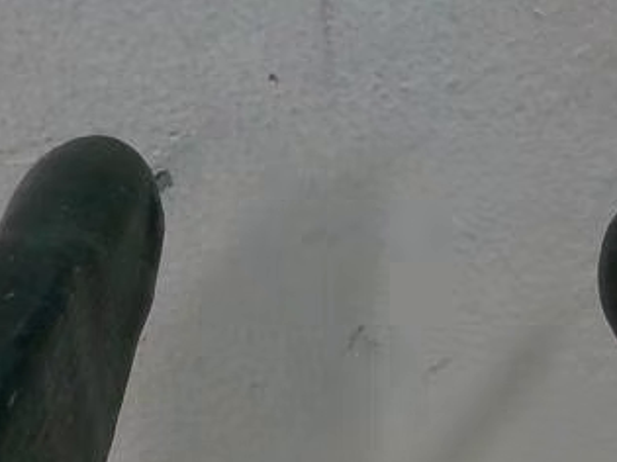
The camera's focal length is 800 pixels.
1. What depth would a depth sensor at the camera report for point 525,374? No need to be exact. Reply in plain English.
Roughly 0.28 meters.
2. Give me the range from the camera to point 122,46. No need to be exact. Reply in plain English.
It's about 0.20 meters away.
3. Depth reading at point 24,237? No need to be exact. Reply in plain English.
0.08 meters, roughly.
